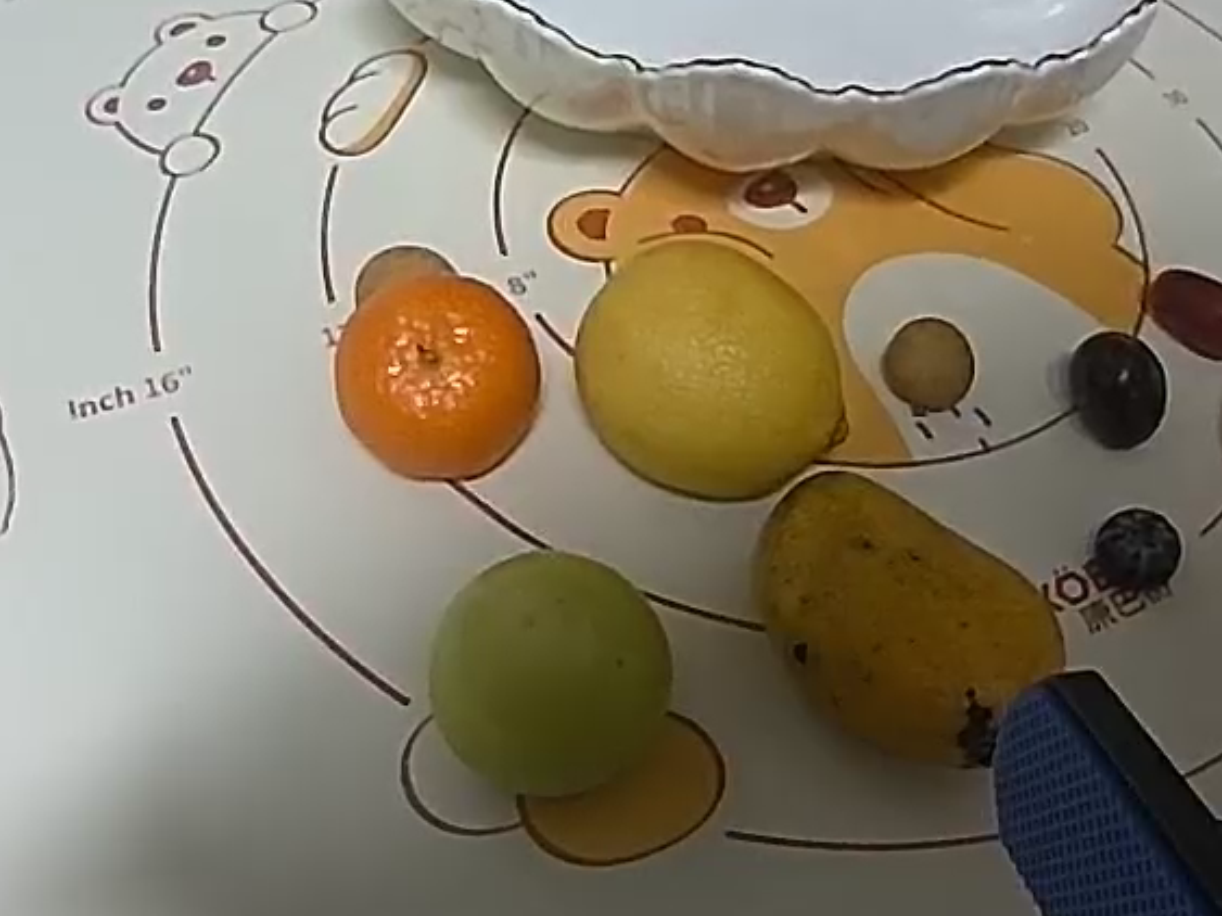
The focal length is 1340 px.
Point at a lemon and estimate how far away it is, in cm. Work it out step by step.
Location: (704, 370)
Opposite edges: (608, 275), (804, 472)
Size in pixels = sqrt((804 - 608)^2 + (472 - 275)^2) = 278 px
True size ≈ 6.2 cm
Distance from the camera = focal length * true size / size in pixels = 1340 * 6.2 / 278 = 29.9 cm
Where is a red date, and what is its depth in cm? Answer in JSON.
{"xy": [1192, 313], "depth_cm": 32.7}
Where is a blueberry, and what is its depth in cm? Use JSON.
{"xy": [1134, 554], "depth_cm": 27.5}
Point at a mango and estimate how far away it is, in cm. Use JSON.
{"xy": [893, 617], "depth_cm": 24.6}
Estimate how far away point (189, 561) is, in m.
0.306
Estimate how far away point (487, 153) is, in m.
0.405
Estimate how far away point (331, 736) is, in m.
0.274
